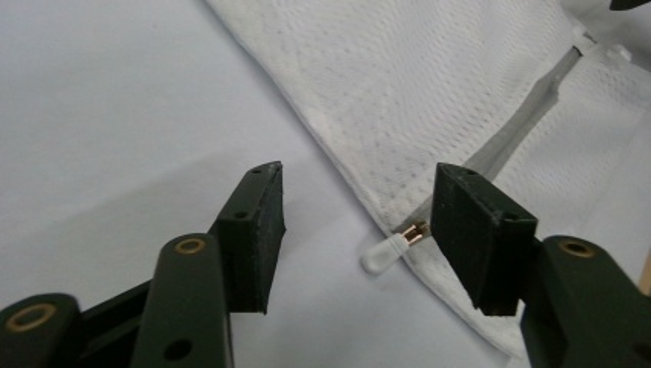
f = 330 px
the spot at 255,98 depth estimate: 0.149 meters
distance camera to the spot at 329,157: 0.151 meters
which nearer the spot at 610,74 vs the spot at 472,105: The spot at 472,105
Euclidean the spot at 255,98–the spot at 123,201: 0.068 meters
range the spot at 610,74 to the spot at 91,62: 0.359 meters
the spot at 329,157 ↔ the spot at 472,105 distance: 0.104 meters
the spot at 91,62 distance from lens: 0.130 meters
